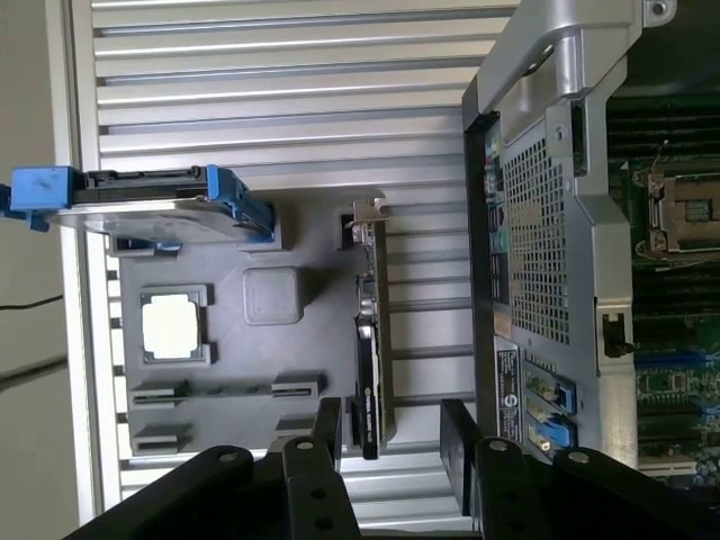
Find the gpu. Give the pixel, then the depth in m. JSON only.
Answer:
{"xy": [369, 338], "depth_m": 0.286}

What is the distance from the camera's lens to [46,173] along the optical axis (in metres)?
0.202

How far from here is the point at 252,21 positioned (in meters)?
0.361

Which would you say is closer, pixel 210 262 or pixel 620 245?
pixel 620 245

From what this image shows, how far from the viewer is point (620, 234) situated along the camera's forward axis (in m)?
0.194

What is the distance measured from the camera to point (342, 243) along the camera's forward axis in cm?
35.2

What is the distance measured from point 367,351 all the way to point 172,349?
160mm

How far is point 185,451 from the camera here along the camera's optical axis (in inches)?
14.11

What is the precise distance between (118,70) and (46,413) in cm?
116.4

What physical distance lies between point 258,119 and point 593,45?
25.2 cm

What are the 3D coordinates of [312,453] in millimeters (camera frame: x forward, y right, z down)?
(104, -11, 42)

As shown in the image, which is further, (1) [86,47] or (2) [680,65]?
(1) [86,47]

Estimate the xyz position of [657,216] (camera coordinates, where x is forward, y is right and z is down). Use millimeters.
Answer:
(341, 230, -45)

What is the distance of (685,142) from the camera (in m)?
0.343

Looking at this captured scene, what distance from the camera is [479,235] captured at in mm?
343

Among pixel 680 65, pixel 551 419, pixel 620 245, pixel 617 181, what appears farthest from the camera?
pixel 617 181

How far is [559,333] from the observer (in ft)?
0.765

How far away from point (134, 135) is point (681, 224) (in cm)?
44.2
